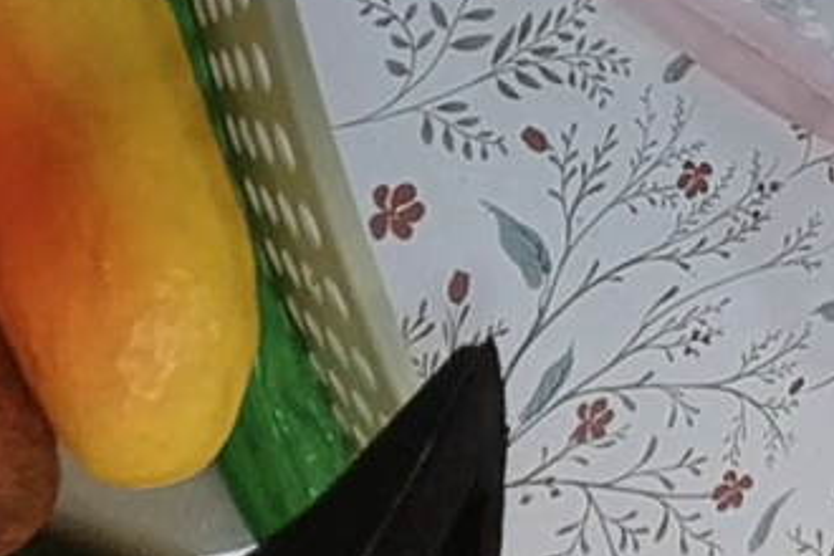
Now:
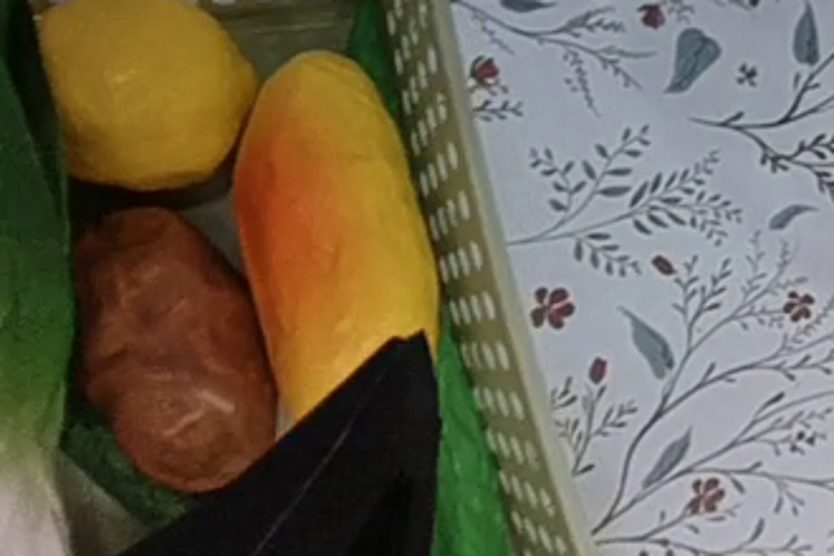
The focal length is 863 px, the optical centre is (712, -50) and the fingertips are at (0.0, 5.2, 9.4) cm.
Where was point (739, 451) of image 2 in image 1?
[628, 362]
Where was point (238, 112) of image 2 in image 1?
out of view
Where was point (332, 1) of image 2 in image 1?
out of view
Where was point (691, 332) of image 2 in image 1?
[570, 224]
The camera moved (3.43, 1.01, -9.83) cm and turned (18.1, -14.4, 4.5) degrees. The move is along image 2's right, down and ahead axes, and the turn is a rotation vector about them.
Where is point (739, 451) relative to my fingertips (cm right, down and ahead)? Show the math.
Match in image 1: (628, 362)
Lens distortion: too large to triangulate
Estimated depth ≈ 29.8 cm
Right of the camera ≈ 1.1 cm
Down from the camera ≈ 19.5 cm
Offset = (right, down, depth) − fingertips = (1.1, 19.5, 29.8) − (0.0, 5.2, 9.4) = (1.1, 14.3, 20.4) cm
If I closed now, would that point be between the fingertips? no
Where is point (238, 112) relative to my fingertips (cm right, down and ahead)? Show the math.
Match in image 1: out of view, so can't triangulate
Estimated depth ≈ 23.5 cm
Right of the camera ≈ -14.6 cm
Down from the camera ≈ 5.0 cm
Offset = (right, down, depth) − fingertips = (-14.6, 5.0, 23.5) − (0.0, 5.2, 9.4) = (-14.6, -0.2, 14.1) cm
If I closed now, would that point be between the fingertips? no
